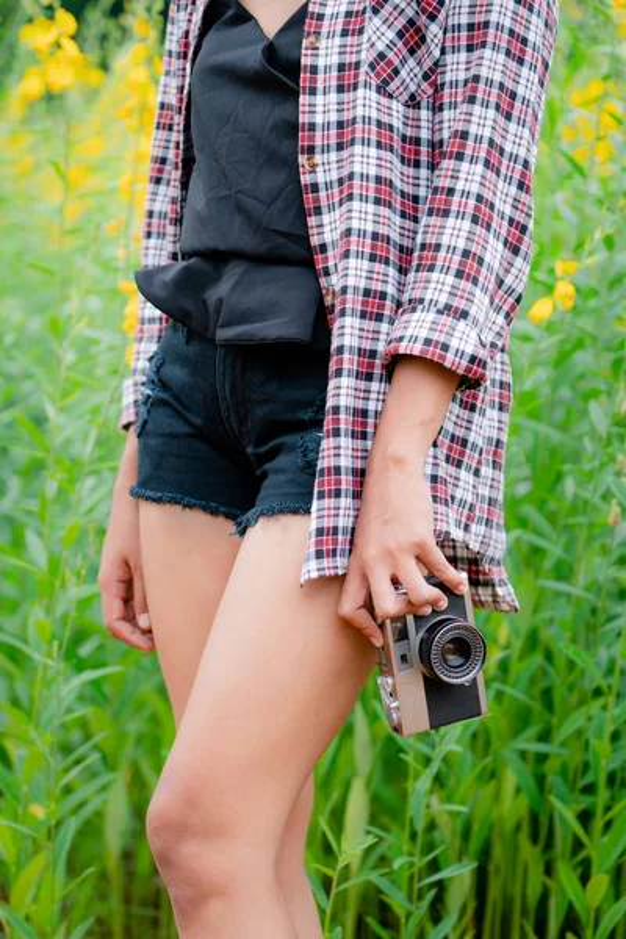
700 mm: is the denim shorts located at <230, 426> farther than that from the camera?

Yep

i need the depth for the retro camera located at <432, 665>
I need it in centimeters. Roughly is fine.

128 cm

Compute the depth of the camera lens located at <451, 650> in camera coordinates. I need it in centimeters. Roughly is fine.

129 cm

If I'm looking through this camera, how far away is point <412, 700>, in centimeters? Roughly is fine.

129 cm

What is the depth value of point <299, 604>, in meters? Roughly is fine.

1.30 m

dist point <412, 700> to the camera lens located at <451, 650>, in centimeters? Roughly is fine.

5 cm

